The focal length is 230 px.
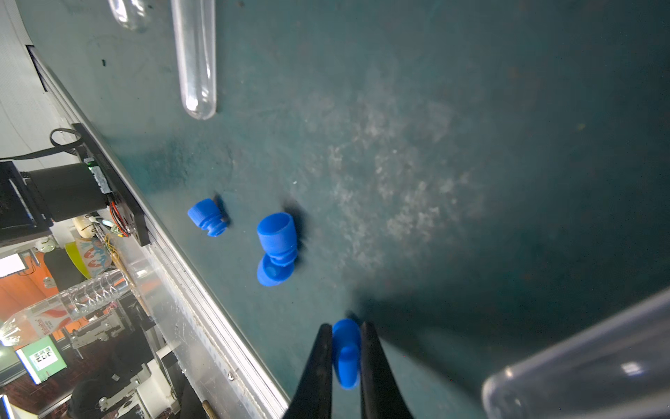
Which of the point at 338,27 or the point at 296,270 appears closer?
the point at 338,27

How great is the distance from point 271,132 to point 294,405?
87mm

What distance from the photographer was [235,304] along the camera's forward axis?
0.199 metres

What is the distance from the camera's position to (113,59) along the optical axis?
0.183 metres

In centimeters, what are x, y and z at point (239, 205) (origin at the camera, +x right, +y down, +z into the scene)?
(-5.9, 0.1, 13.6)

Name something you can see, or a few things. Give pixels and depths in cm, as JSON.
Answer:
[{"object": "blue stopper", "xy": [346, 355], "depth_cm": 8.3}]

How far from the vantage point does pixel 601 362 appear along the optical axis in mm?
55

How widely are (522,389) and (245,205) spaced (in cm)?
13.4

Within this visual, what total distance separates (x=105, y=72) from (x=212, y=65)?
0.608 ft

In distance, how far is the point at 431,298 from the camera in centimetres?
7.7

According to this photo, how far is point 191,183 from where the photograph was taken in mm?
169

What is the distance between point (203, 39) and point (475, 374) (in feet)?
0.526

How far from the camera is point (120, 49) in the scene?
16.9 centimetres

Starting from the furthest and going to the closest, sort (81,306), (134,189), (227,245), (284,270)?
(81,306), (134,189), (227,245), (284,270)

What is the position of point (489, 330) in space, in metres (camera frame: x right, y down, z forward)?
(0.043, 0.035, 0.069)

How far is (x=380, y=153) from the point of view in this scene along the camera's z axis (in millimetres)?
72

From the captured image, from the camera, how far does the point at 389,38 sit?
6.0 cm

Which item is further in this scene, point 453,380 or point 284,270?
point 284,270
